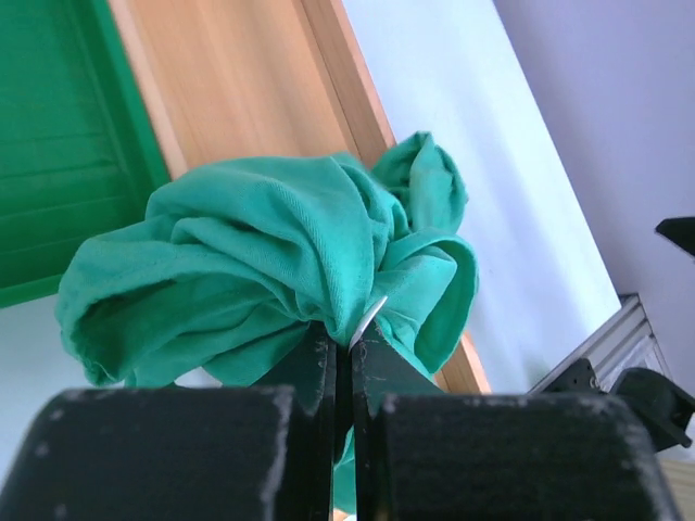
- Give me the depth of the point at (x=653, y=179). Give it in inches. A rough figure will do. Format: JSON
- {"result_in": 26}
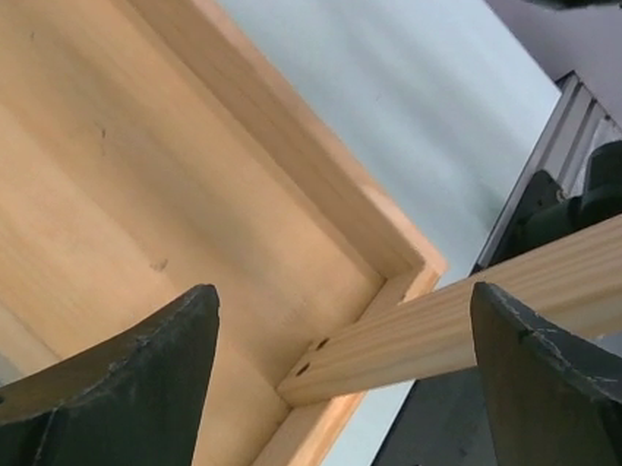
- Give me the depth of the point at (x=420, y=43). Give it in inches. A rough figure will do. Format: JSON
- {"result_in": 23}
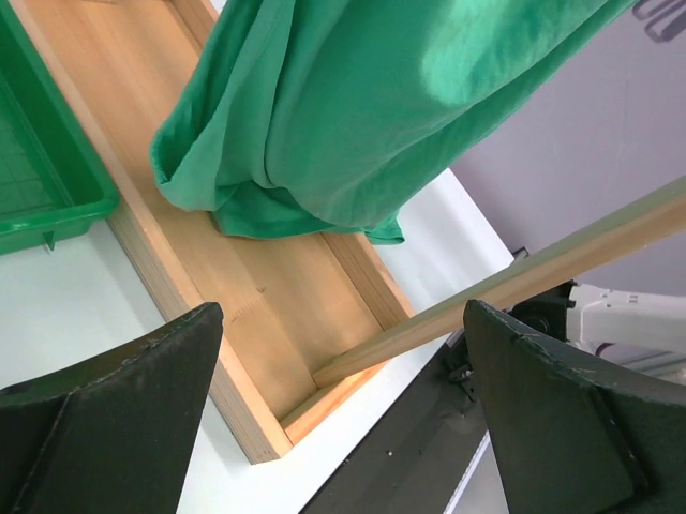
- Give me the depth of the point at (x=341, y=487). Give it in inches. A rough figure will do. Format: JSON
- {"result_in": 16}
